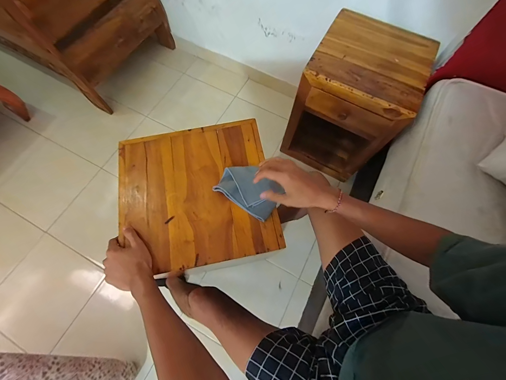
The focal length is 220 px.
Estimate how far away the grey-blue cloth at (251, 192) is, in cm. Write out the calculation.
Edge pixels: (224, 170), (276, 205)
Physical size ~ 15.1 cm
Apparent size = sqrt((276 - 224)**2 + (205 - 170)**2) = 63 px
Distance from the camera = focal length * physical size / apparent size = 220 * 15.1 / 63 = 52.7 cm
